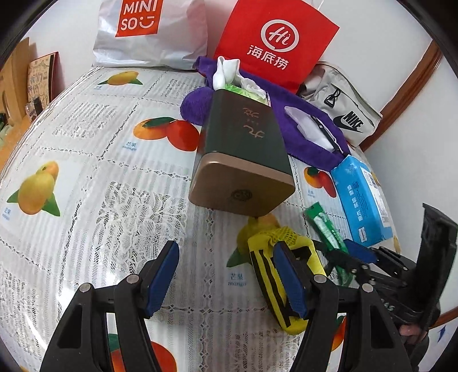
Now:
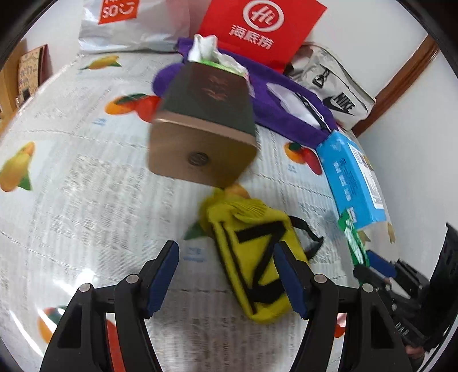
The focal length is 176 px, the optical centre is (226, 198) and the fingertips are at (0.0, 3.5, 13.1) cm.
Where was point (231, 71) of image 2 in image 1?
[254, 97]
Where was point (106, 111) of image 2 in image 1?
[135, 134]
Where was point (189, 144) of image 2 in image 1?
[235, 182]
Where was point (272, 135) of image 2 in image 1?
[292, 161]
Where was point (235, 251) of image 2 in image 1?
[271, 275]
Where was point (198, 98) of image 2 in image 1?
[238, 135]
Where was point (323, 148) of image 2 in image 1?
[338, 172]
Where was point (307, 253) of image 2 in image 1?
[325, 271]
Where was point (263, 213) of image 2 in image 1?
[294, 240]
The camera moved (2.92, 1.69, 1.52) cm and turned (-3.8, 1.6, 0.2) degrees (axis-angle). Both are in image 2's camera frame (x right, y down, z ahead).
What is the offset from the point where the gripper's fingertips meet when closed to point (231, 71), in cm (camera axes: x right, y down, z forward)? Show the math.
In image 1: (254, 97)
Lens distortion: too large to triangulate
Depth by eye ≈ 21.3 cm
Right of the camera ≈ 0.7 cm
Down from the camera ≈ -19.2 cm
From the fingertips = (right, down, depth) - fingertips = (0.7, -19.2, 21.3) - (0.0, 3.5, 13.1) = (0.7, -22.7, 8.2) cm
Would closing now pinch that exact spot? no
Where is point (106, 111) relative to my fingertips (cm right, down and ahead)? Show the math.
In image 1: (135, 134)
Lens distortion: too large to triangulate
Depth by eye ≈ 15.1 cm
Right of the camera ≈ -14.0 cm
Down from the camera ≈ -10.3 cm
From the fingertips = (right, down, depth) - fingertips = (-14.0, -10.3, 15.1) - (0.0, 3.5, 13.1) = (-14.0, -13.8, 2.0) cm
Would closing now pinch that exact spot? no
